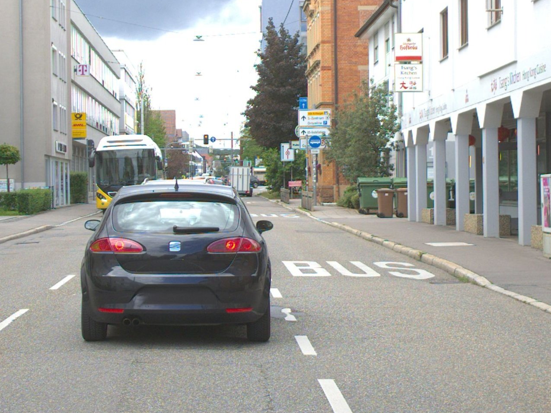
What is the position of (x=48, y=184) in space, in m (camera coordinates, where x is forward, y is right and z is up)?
(69.43, -10.71, 1.05)

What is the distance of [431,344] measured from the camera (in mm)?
13463

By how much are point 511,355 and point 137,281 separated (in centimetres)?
329

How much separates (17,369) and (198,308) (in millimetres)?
1677

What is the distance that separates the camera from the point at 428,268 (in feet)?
80.9

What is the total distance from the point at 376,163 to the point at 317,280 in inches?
1528

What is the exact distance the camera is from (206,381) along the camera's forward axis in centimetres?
1094

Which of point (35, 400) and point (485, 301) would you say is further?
point (485, 301)

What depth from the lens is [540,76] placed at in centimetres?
2851

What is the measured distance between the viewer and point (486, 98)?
3493 cm

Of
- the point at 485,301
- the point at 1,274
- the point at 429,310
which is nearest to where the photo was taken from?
the point at 429,310

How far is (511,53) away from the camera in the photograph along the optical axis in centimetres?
3114

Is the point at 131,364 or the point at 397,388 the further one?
the point at 131,364

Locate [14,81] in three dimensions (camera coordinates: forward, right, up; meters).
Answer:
(69.28, -12.28, 5.83)

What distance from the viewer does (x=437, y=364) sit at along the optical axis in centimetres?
1216

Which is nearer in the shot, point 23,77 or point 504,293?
point 504,293

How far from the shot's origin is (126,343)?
43.4 ft

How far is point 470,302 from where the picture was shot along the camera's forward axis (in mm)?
18301

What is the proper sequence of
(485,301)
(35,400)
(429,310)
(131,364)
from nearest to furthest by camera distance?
(35,400) → (131,364) → (429,310) → (485,301)

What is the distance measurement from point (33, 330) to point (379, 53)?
64566 millimetres

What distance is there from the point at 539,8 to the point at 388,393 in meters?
19.1

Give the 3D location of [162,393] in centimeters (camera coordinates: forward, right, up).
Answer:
(1028, -78, -129)

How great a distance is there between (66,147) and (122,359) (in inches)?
2387
